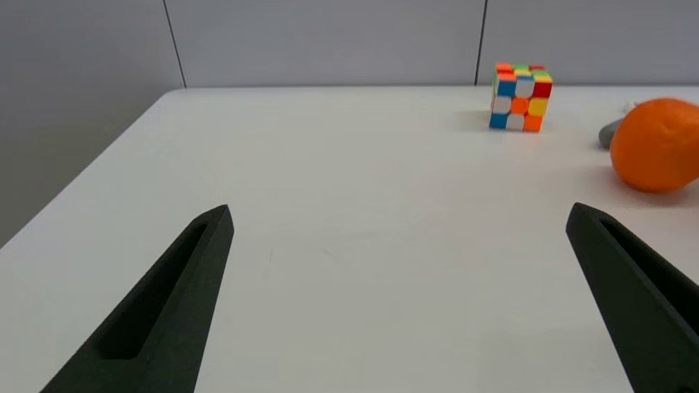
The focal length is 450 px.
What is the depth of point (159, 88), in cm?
61.8
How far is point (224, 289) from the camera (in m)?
0.299
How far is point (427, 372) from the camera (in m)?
0.244
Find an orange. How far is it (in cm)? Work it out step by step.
Position in the image: (664, 144)
Edge pixels: (642, 101), (685, 186)
Span in pixels = √((685 − 642)² + (186 − 101)²) = 95 px
Real span ≈ 7.8 cm
Depth = focal length × real span / span in pixels = 450 × 7.8 / 95 = 36.9 cm
